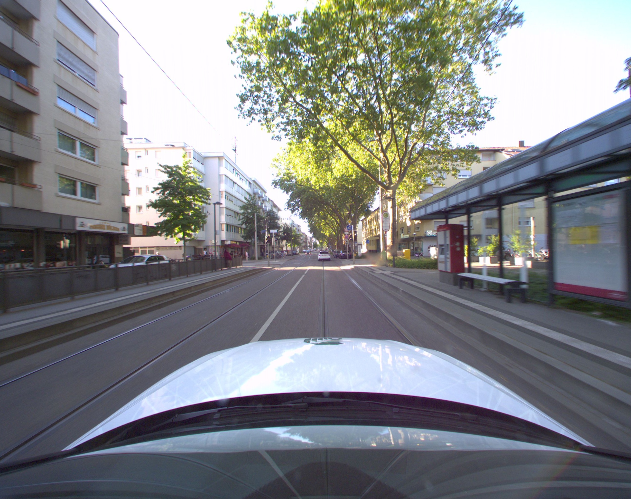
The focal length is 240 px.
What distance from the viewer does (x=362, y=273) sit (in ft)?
43.9

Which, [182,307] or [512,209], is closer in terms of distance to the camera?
[182,307]

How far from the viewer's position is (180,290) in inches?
313

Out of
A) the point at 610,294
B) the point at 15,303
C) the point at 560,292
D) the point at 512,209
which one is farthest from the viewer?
the point at 512,209

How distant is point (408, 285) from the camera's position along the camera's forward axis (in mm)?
7522

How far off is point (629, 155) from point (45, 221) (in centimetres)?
2073

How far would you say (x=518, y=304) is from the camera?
494cm

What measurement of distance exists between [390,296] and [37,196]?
1933 centimetres

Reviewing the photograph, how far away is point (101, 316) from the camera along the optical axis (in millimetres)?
5102

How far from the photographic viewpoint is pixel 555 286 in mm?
4621

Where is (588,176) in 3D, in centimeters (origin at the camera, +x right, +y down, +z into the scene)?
(413, -109, 363)

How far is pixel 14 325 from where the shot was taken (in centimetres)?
431

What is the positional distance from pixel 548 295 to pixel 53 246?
2625 cm

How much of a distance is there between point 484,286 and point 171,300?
30.3ft

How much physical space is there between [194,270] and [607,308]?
599 inches

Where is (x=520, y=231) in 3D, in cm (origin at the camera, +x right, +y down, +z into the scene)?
(462, -38, 544)

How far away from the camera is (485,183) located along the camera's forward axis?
4.61m

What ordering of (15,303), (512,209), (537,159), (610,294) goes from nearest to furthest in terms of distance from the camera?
1. (537,159)
2. (610,294)
3. (15,303)
4. (512,209)

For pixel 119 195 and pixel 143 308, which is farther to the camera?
pixel 119 195

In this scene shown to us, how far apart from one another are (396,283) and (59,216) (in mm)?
17742

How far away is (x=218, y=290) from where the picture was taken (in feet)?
31.4

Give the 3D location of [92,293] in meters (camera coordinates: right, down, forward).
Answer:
(-7.12, 1.41, 7.39)
